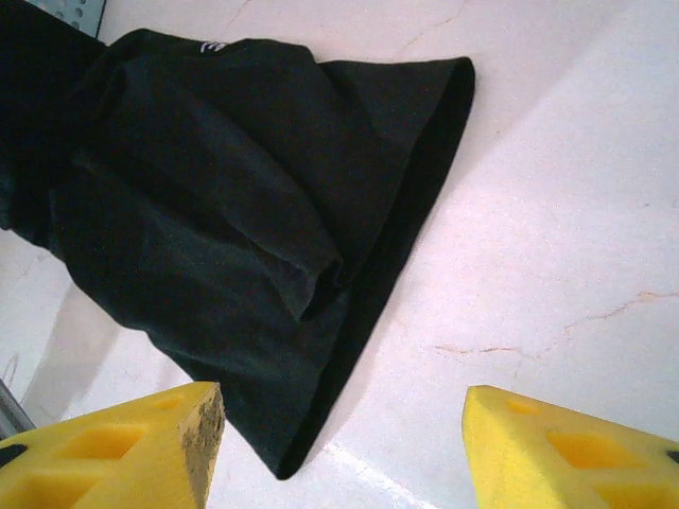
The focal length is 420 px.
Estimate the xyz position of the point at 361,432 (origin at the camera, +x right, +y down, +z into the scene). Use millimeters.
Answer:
(12, 86, 202)

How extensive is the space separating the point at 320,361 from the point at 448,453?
7.2 centimetres

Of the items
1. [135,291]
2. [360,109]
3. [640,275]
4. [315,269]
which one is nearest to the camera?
[640,275]

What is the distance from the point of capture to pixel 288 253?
211 mm

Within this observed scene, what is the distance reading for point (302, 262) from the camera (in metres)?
0.20

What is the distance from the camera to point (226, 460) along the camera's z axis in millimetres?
248

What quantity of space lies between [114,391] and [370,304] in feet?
0.80

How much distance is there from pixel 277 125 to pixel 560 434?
23.1 centimetres

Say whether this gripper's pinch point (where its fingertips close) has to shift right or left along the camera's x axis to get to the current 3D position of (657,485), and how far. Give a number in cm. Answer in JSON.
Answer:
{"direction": "right", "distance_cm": 4.3}

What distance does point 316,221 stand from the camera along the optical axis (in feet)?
0.71

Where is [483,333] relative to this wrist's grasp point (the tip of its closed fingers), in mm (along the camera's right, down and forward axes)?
(61, 0, 84)

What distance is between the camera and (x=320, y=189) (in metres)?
0.23

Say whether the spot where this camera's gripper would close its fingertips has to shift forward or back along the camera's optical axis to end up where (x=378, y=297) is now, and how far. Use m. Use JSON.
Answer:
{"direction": "forward", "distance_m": 0.107}

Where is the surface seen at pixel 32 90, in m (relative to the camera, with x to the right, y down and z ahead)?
(-0.268, -0.144, 0.363)

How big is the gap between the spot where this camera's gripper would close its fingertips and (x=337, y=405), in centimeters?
12.5

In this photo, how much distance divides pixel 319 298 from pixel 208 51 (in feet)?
0.74

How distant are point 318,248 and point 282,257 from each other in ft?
0.07

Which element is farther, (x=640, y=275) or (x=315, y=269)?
(x=315, y=269)

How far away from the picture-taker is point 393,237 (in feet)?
0.66

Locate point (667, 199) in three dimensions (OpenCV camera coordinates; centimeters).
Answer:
(11.9, -2.0, 14.9)

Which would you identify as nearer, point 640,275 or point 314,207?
point 640,275

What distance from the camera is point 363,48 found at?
0.24 metres

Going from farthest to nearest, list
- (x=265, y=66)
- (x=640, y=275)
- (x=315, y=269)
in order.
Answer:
(x=265, y=66)
(x=315, y=269)
(x=640, y=275)

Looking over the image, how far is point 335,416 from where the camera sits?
211mm

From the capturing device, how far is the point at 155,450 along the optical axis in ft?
0.21

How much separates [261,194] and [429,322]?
11.9 cm

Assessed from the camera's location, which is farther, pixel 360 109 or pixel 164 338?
pixel 164 338
